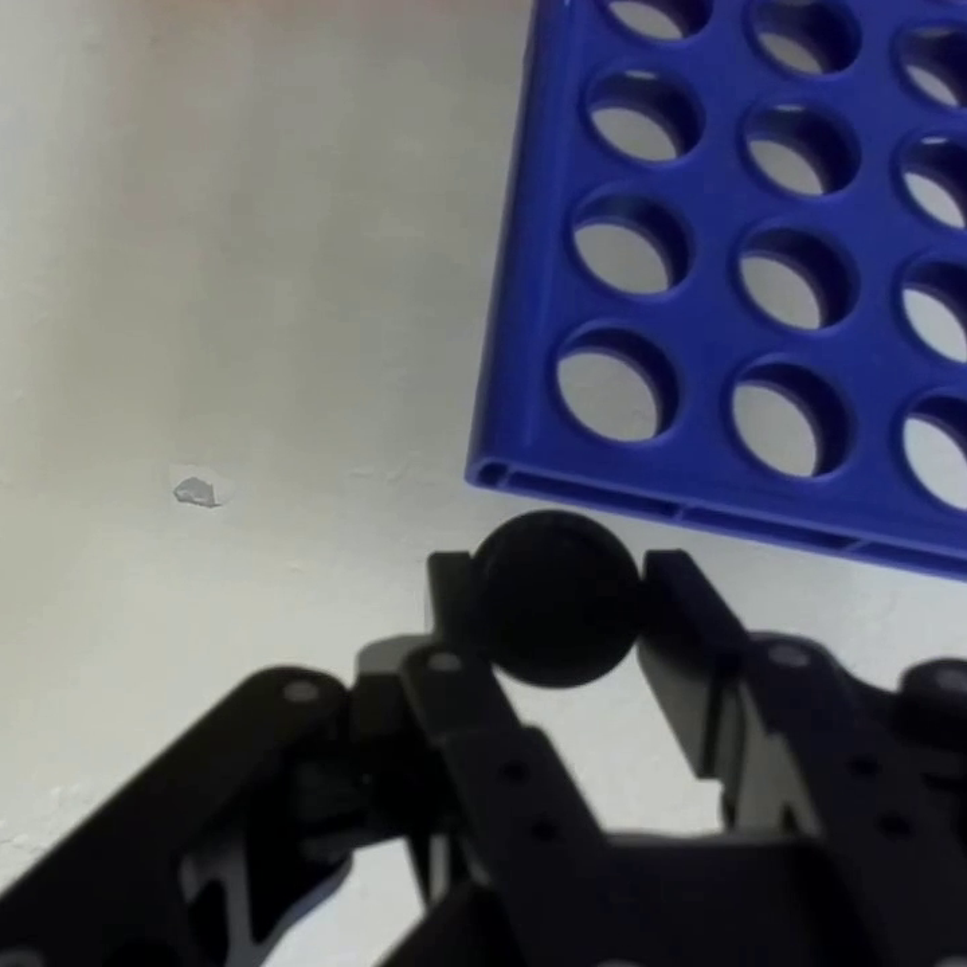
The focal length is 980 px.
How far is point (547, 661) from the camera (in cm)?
16.7
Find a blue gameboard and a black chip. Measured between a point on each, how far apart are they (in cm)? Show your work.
Blue gameboard: at (868, 365), depth ~ 19.5 cm
Black chip: at (556, 601), depth ~ 16.8 cm
Offset in the image plane ~ 7.9 cm
Depth offset = 19.5 - 16.8 = 2.7 cm
Total distance = sqrt(offset in the image plane**2 + depth offset**2) = sqrt(7.9**2 + 2.7**2) = 8.3 cm
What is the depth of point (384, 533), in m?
0.31
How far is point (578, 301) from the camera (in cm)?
19.1
